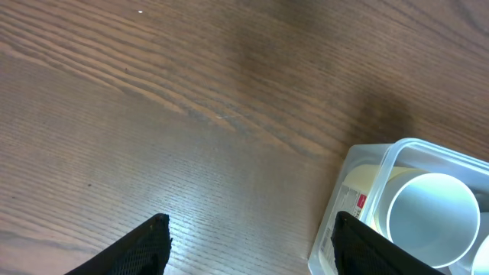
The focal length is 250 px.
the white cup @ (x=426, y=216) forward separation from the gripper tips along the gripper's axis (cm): 10.7
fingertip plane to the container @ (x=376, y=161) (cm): 12.2
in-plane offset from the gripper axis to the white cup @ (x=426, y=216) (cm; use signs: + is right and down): (17.2, 9.8)
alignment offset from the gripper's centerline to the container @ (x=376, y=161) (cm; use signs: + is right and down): (11.9, 4.6)
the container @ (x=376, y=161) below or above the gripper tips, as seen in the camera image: above
